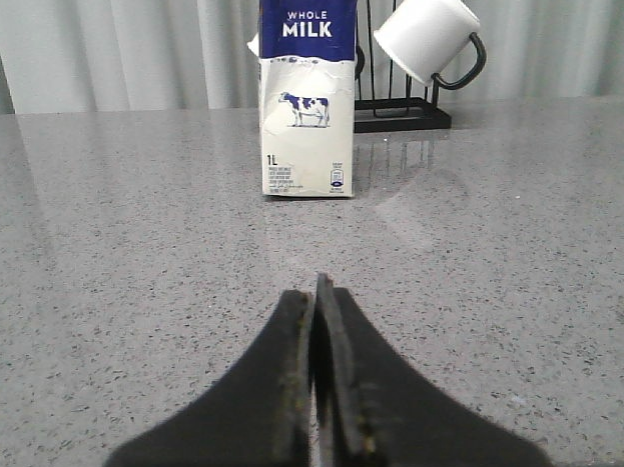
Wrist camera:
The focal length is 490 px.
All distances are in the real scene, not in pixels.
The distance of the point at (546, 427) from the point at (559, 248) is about 16 centimeters.
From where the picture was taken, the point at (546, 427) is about 19 centimeters away.
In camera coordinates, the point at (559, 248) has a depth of 32 centimeters.
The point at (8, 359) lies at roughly 24 centimeters from the camera.
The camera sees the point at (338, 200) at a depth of 41 centimeters.
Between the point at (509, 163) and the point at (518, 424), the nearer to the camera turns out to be the point at (518, 424).
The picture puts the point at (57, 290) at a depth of 29 centimeters.
